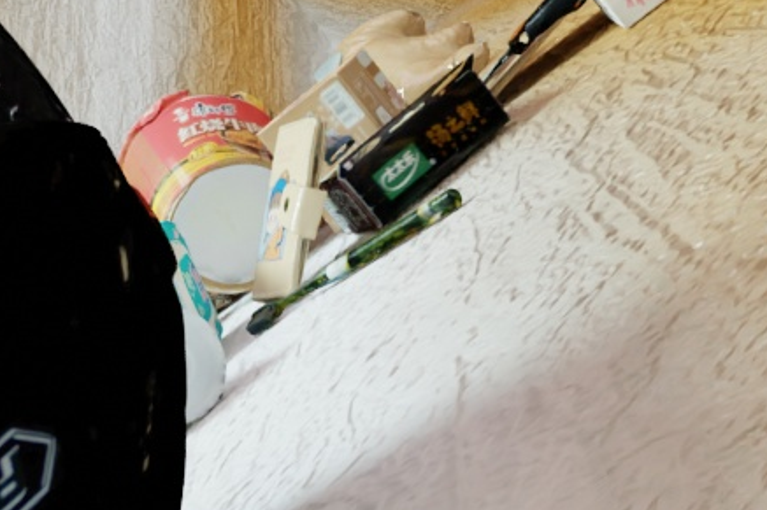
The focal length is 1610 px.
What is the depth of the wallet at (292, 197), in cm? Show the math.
Endpoints: (308, 116), (280, 298)
Physical size: about 11.5 cm
Size in the image = sqrt((308 - 280)^2 + (298 - 116)^2) = 184 px
Distance = focal length * physical size / size in the image = 1610 * 11.5 / 184 = 100.6 cm
